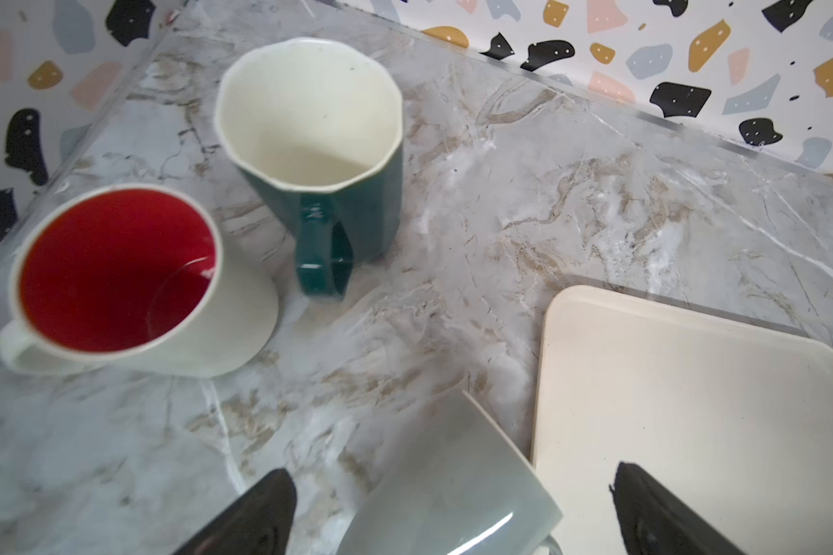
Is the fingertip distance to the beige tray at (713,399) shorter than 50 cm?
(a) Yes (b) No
a

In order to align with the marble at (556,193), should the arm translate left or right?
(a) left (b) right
b

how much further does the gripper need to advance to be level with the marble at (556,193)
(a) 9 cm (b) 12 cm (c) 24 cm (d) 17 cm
c

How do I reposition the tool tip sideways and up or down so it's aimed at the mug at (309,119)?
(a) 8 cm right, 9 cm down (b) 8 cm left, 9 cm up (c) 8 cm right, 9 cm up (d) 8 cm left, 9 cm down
b

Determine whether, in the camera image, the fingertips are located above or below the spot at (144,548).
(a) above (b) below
a

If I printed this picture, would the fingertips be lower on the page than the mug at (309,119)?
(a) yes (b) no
a

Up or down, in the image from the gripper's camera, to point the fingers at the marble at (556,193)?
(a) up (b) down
a

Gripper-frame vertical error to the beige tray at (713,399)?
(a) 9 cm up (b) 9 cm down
b

